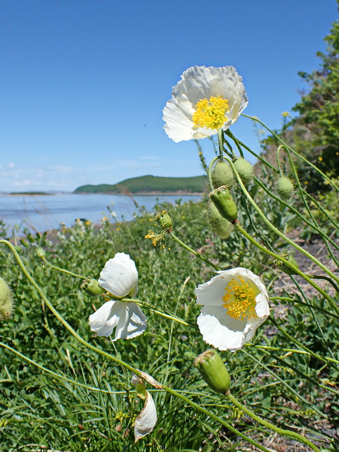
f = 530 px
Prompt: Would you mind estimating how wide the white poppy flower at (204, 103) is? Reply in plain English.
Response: Around 0.048 meters, I'd say.

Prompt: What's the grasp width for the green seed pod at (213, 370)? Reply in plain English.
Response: 0.010 meters

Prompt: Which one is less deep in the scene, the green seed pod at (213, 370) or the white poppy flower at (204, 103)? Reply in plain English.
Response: Should be the green seed pod.

